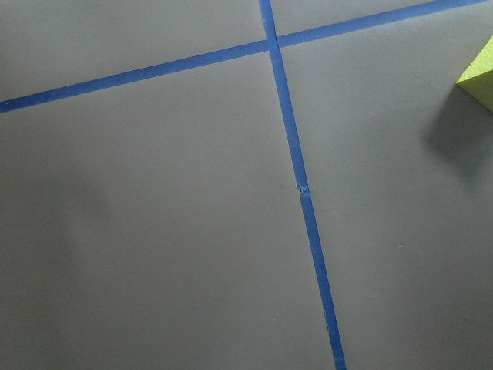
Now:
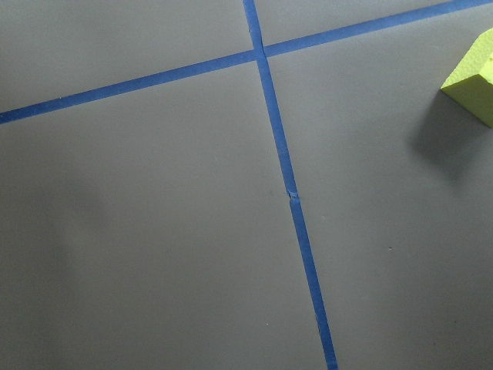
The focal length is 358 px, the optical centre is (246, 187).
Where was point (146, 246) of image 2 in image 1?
[154, 238]
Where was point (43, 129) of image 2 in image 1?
[50, 118]
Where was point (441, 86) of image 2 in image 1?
[458, 81]
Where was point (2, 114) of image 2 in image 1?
[8, 101]
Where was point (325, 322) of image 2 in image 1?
[333, 318]
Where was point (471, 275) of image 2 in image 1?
[482, 273]
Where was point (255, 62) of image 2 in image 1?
[268, 52]
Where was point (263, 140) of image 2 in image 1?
[275, 133]
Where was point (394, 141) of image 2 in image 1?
[407, 136]
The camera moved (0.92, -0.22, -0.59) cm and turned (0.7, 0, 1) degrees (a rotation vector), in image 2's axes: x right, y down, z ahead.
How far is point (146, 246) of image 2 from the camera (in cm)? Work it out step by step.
In image 1: (154, 238)
Lens distortion: small
Without the rotation = (154, 238) rotated by (-0.7, 0, -1) degrees = (155, 244)
Parallax in x = 155 - 146 = 9 px, too small to triangulate
Depth by eye ≈ 33.8 cm
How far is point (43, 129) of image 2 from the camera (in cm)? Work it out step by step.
In image 1: (50, 118)
Lens distortion: small
Without the rotation = (50, 118) rotated by (-0.7, 0, -1) degrees = (49, 126)
Parallax in x = 49 - 43 = 6 px, too small to triangulate
Depth by eye ≈ 33.3 cm
